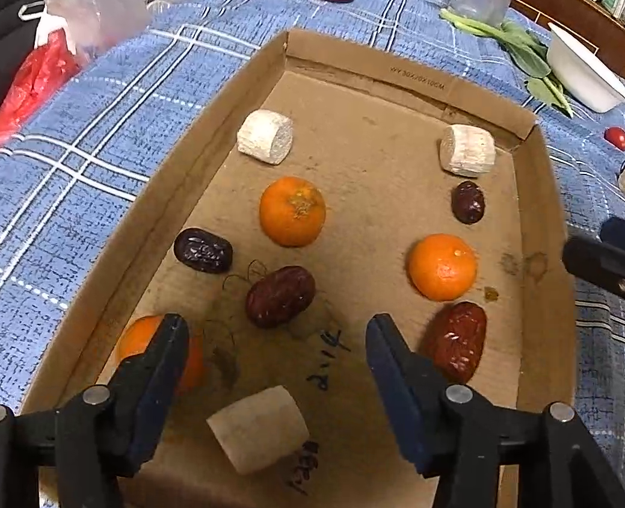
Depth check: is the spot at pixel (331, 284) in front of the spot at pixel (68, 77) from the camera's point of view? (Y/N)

Y

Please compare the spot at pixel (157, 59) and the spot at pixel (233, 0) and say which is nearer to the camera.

That's the spot at pixel (157, 59).

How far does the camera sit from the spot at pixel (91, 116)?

Its depth is about 0.198 meters.

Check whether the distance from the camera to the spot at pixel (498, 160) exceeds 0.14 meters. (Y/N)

Y

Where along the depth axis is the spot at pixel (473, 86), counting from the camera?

Maybe 0.229 meters.

